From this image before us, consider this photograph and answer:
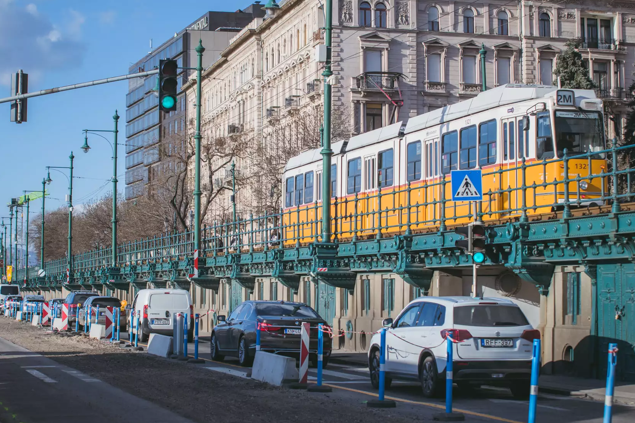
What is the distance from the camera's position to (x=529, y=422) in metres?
10.5

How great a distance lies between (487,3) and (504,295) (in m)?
47.5

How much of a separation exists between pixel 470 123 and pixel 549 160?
21.2 ft

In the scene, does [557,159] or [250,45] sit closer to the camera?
[557,159]

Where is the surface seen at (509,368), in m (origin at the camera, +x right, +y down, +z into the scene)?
(2.95, 2.41, 14.76)

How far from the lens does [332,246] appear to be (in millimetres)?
27489

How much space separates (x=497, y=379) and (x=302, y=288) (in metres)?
18.2

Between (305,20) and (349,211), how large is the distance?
38403 mm

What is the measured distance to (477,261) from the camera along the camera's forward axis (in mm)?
19714

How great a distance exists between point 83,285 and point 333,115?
899 inches

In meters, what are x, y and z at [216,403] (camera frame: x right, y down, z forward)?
(-1.49, 2.84, 14.01)

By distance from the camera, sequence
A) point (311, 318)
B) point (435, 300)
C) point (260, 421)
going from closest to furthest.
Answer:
point (260, 421), point (435, 300), point (311, 318)

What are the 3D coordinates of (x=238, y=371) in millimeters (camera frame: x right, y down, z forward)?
(-1668, 3371, 20002)

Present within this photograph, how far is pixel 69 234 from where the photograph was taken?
7017cm

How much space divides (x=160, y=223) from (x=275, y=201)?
46.2 ft

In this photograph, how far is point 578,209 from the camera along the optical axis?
1863 cm

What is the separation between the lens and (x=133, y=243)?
56.5 meters

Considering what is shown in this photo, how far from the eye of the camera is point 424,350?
15408 mm

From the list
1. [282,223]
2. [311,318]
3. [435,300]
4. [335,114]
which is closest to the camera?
[435,300]

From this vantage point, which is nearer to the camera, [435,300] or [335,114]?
[435,300]

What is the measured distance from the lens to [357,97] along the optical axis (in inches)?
2486

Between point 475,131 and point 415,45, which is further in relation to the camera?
point 415,45

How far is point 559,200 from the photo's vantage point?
20.6 m
